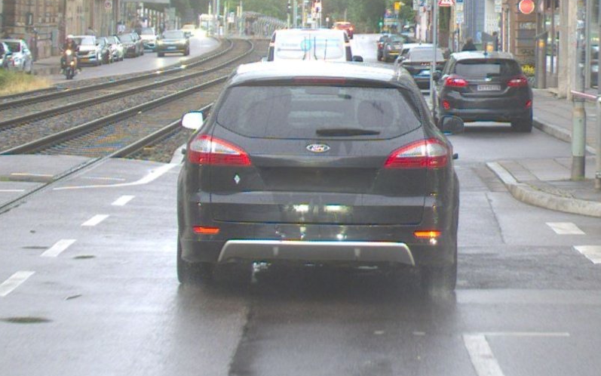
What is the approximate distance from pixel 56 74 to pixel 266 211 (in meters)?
59.0

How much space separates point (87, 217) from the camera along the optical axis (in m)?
23.2

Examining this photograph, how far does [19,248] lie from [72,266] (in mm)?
1263

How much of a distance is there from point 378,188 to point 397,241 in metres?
0.35

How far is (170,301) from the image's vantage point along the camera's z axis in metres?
15.6

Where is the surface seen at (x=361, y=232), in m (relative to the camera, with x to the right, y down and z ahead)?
(0.37, 0.27, 15.47)

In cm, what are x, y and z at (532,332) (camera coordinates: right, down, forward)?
(132, 82, 1472)

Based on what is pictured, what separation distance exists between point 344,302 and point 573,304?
4.88ft

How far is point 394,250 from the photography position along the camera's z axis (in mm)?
15517

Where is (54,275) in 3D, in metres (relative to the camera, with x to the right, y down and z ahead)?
(-1.66, 0.59, 17.58)

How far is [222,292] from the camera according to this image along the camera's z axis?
51.7ft

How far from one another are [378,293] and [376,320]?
169mm

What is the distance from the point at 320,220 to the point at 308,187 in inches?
8.0

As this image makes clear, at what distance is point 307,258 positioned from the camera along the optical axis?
15.4 metres

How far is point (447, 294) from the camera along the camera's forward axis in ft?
51.1

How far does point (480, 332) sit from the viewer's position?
14.7 m

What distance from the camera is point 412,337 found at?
15.3 m

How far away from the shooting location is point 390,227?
605 inches
